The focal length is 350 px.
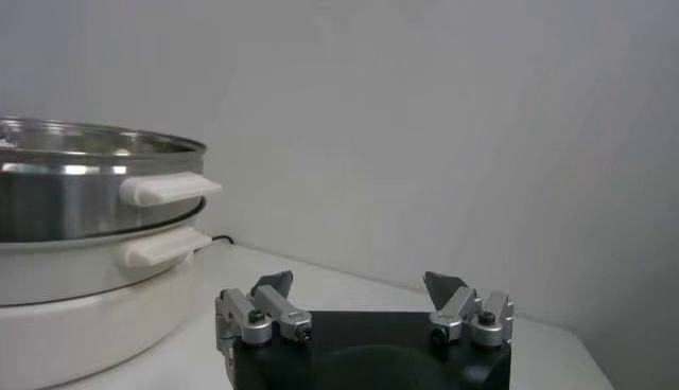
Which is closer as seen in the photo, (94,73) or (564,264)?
(564,264)

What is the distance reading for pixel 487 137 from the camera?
1.784ft

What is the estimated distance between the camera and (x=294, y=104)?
638mm

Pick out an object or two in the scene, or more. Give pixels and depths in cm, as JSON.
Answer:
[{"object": "steamer", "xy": [97, 170], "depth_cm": 28.2}]

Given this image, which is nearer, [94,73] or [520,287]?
[520,287]

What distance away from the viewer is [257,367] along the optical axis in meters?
0.126

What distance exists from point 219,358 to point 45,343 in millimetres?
163

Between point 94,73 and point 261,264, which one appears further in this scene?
point 94,73

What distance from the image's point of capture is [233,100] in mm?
673

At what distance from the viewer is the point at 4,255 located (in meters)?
0.263

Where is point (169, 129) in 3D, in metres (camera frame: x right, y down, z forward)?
(-0.367, -0.141, 0.728)

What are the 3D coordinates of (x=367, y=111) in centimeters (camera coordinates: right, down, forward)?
(4.2, -14.6, 59.9)

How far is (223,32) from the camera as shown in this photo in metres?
0.659

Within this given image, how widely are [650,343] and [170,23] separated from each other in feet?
3.304

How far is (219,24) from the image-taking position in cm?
65.9

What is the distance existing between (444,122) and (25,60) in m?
0.968

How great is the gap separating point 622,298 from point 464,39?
463 mm

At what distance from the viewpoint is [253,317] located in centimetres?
14.5
